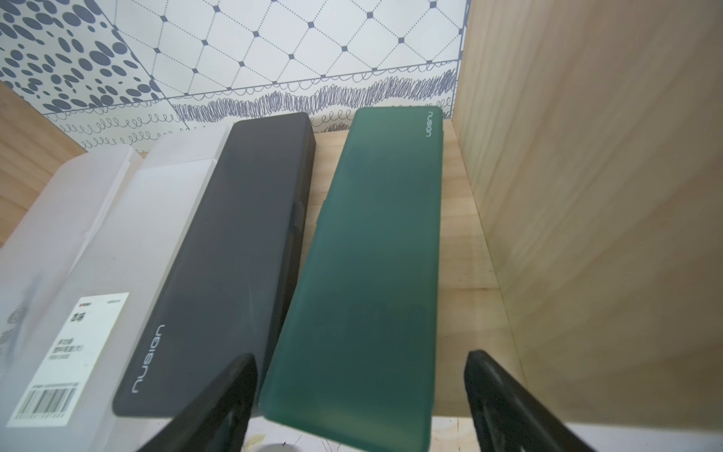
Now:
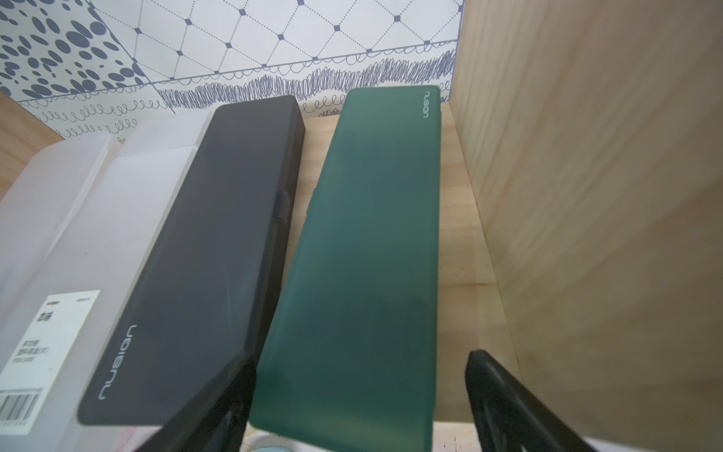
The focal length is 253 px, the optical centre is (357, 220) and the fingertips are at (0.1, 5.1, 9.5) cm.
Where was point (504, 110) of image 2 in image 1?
[503, 129]
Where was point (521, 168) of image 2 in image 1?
[520, 182]
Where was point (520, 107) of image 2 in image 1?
[518, 127]
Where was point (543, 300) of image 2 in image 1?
[541, 300]
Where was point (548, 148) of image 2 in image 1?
[544, 164]
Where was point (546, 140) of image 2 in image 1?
[542, 157]
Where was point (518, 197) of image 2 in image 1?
[517, 208]
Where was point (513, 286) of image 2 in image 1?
[513, 289]
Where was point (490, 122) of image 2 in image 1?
[491, 139]
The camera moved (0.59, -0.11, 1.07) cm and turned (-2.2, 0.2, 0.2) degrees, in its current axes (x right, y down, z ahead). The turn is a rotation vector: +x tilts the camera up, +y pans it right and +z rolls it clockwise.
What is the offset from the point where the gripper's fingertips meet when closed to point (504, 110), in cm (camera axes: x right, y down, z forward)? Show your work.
Same point in image 1: (503, 129)
Lens distortion: small
With the camera's turn undone = (503, 129) rotated by (2.2, -0.2, -0.2) degrees = (504, 118)
Disparity in y = 118 - 110 = 8 px, too small to triangulate
Estimated depth ~ 11.2 cm
Right of the camera ~ 6.5 cm
Down from the camera ~ -4.6 cm
Offset = (right, down, depth) - fingertips = (6.5, -4.6, 11.2) - (0.1, 5.1, 9.5) = (6.4, -9.7, 1.7) cm
Between the fingers? no
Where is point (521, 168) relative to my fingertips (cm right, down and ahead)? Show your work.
Same point in image 1: (520, 182)
Lens distortion: small
With the camera's turn undone = (520, 182) rotated by (2.2, -0.2, -0.2) degrees = (520, 172)
Disparity in y = 172 - 168 = 4 px, too small to triangulate
Estimated depth ~ 10.0 cm
Right of the camera ~ 6.5 cm
Down from the camera ~ -1.9 cm
Offset = (right, down, depth) - fingertips = (6.5, -1.9, 10.0) - (0.1, 5.1, 9.5) = (6.4, -7.0, 0.5) cm
Between the fingers? no
